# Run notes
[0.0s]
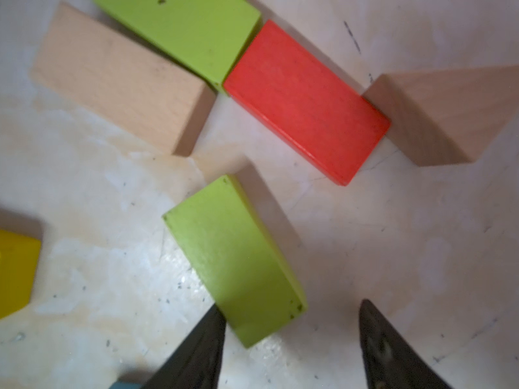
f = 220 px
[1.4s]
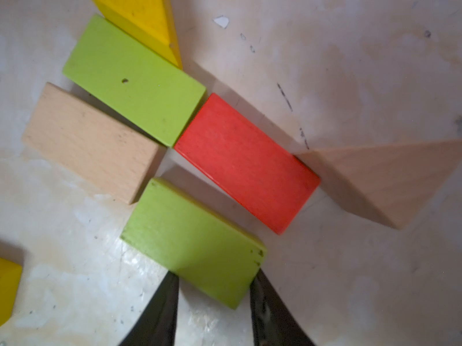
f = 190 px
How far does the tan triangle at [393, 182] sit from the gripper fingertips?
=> Around 3.3in.
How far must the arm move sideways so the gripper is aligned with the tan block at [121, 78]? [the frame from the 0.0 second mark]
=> Left: 2.5in.
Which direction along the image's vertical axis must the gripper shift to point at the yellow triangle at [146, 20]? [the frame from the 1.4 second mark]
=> Up.
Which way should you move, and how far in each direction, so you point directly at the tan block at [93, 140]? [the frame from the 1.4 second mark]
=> Left: 2.1in; up: 2.3in.
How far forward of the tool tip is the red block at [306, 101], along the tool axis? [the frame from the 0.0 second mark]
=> Around 1.1in.
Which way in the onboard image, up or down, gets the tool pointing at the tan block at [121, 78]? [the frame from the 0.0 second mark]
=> Up.
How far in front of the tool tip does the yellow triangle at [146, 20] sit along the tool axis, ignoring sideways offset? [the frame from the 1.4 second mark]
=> Around 1.1in.
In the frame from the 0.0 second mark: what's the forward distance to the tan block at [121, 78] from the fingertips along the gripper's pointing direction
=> Around 1.1in.
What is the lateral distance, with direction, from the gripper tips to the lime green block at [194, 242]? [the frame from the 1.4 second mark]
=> Left: 0.3in.
